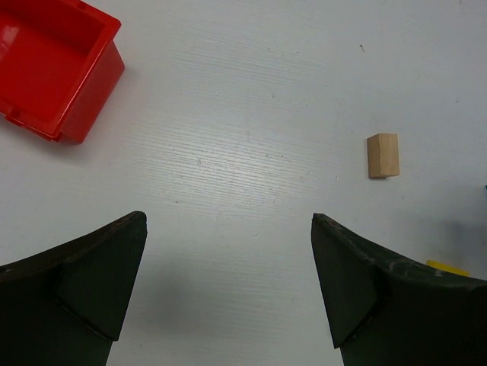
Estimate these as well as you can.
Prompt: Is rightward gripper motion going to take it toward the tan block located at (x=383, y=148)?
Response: Yes.

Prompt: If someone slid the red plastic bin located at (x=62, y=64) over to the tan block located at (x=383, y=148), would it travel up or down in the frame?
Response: Down.

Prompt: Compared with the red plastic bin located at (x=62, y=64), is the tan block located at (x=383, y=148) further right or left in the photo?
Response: Right.

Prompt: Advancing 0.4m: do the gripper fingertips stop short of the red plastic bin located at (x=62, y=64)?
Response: No.

